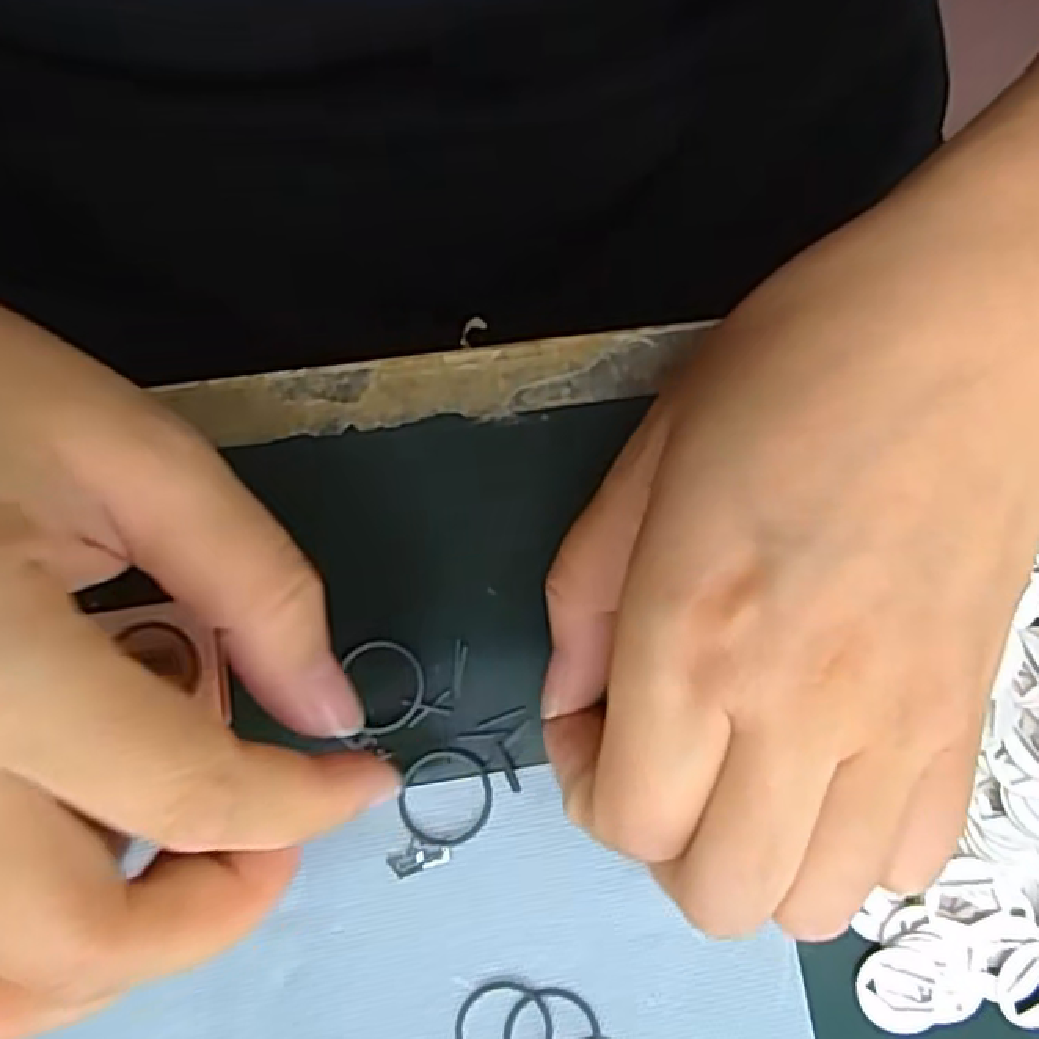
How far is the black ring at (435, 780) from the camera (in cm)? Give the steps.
Opposite edges: (447, 747), (447, 847)
Real span ≈ 2.2 cm
Span in the image = 847 - 747 = 100 px
Focal length ≈ 960 px
Distance from the camera = focal length × real span / span in the image = 960 × 2.2 / 100 = 21.1 cm
